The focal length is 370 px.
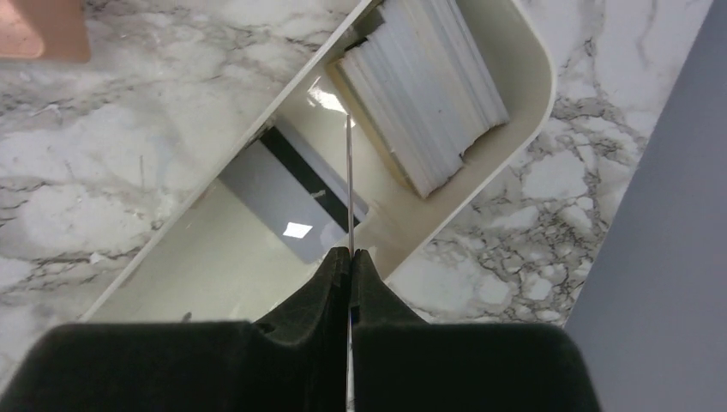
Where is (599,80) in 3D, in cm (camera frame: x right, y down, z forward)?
(17.1, -9.3, 26.8)

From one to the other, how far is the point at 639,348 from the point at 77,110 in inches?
16.94

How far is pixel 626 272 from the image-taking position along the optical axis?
1.049 ft

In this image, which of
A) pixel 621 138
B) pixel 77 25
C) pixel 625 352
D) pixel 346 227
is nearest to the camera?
pixel 77 25

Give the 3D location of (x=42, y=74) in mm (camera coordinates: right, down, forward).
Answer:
(-174, -72, 198)

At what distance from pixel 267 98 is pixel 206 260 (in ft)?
0.370

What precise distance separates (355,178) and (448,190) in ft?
0.230

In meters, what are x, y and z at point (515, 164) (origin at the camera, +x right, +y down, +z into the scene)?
(0.111, -0.033, 0.275)

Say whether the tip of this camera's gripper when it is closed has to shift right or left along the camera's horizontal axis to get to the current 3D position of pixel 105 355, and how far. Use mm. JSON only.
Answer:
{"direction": "left", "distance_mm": 17}

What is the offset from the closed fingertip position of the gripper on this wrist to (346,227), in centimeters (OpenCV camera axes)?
(-0.8, -0.6, 10.8)

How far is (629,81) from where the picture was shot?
0.273 metres

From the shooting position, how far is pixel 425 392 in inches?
1.15

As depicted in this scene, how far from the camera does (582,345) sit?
0.347m

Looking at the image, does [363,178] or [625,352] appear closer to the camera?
[363,178]

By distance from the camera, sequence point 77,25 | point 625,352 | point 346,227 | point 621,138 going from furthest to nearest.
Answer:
point 625,352 → point 621,138 → point 346,227 → point 77,25

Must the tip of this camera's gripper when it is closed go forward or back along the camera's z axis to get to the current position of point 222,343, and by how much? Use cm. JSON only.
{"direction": "back", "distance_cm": 11.7}

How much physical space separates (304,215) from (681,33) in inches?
11.97

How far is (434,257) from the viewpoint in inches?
11.19

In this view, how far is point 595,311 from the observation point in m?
0.337

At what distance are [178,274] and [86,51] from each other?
5.45 inches

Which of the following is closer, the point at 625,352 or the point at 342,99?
the point at 342,99

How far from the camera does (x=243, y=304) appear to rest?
26.1 cm

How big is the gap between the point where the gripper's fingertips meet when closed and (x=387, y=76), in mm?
91

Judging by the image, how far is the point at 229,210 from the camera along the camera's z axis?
238 mm

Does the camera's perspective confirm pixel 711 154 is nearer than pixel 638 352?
Yes

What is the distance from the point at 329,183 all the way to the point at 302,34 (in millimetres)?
91

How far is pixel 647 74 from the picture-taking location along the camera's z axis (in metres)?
0.274
